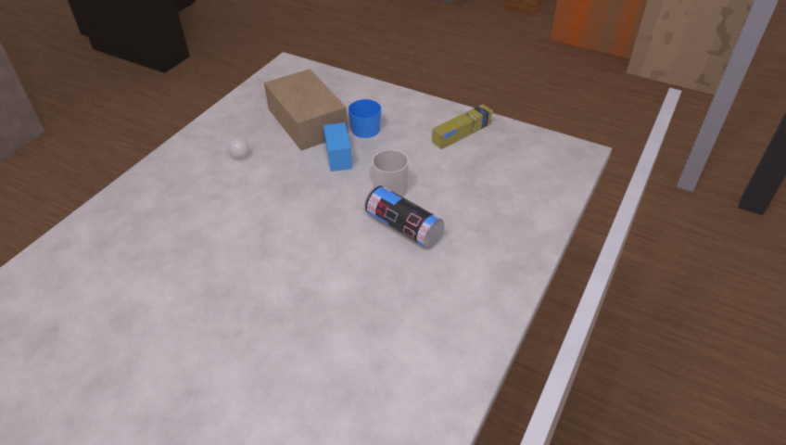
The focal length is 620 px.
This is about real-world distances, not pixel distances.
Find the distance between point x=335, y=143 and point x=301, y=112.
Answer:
10.2 centimeters.
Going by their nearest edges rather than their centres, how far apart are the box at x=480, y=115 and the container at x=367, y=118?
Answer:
10.6 centimeters.
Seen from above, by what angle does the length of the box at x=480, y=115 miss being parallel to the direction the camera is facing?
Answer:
53°.
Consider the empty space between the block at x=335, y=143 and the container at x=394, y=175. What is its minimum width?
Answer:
6.1 centimeters.
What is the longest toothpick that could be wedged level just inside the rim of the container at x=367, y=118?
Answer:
6.3 centimeters.
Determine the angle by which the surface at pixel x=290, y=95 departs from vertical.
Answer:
90°.
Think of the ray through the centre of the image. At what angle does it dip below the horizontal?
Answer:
45°.
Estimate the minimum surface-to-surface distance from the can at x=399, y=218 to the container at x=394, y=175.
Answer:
0.6 centimeters.
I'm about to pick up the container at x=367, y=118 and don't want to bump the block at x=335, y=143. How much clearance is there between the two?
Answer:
2.5 centimeters.
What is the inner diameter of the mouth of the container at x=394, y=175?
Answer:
5.9 centimeters.
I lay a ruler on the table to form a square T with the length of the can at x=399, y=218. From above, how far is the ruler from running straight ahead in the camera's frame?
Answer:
40°.
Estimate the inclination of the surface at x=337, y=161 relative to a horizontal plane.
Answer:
90°.
